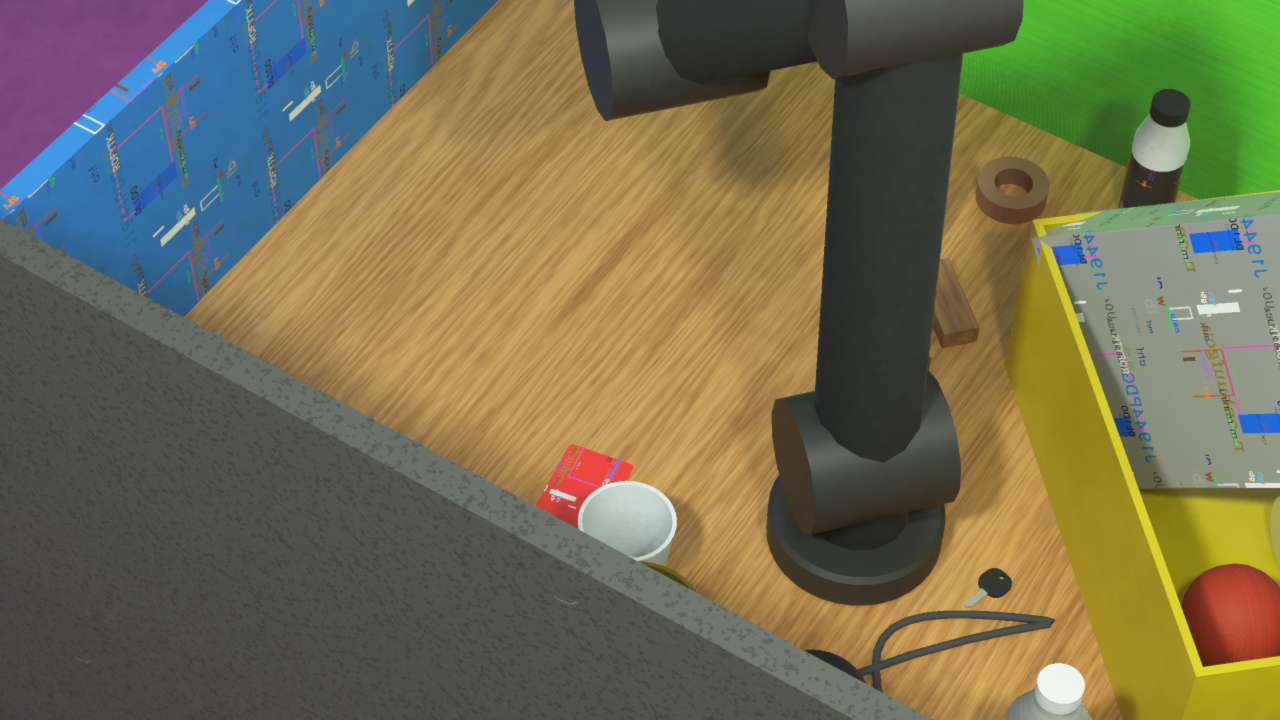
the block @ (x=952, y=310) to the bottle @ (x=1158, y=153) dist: 0.21 meters.
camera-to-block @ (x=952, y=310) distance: 2.03 meters.
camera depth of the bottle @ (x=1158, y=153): 2.03 meters.
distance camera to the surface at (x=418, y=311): 2.05 meters.
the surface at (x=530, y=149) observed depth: 2.17 meters.
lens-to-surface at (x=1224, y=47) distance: 2.20 meters.
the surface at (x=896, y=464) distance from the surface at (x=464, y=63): 0.64 meters.
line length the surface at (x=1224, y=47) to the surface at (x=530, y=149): 0.60 meters.
